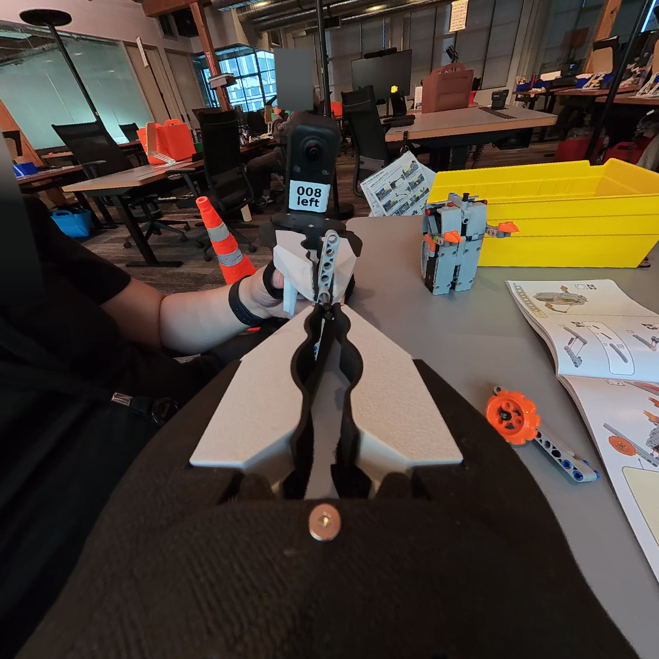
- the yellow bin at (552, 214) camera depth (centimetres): 36
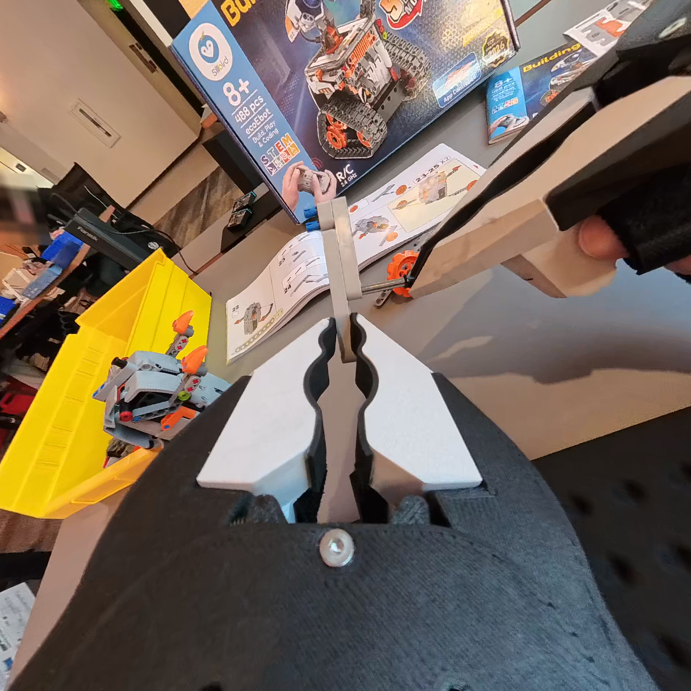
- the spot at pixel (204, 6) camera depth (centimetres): 30
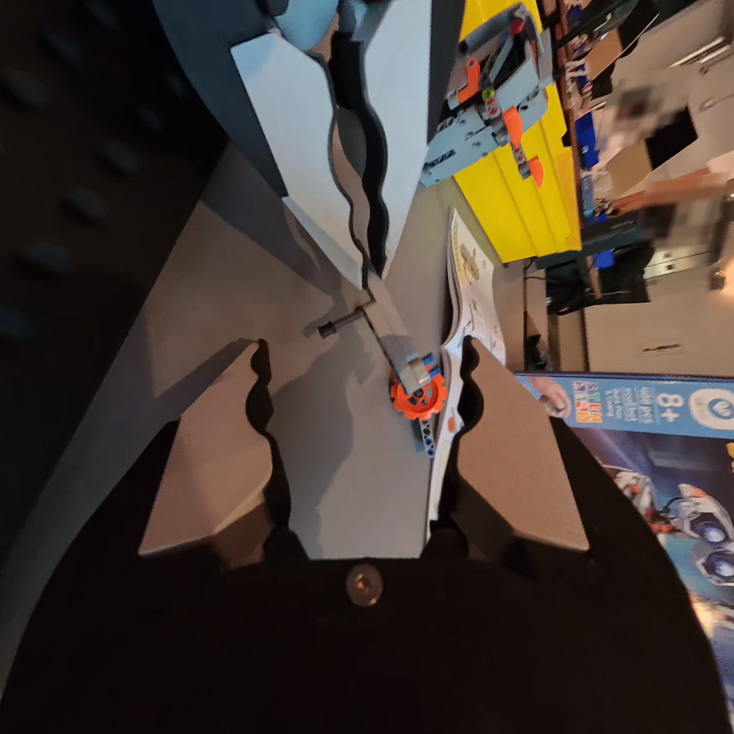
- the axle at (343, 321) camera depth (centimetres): 17
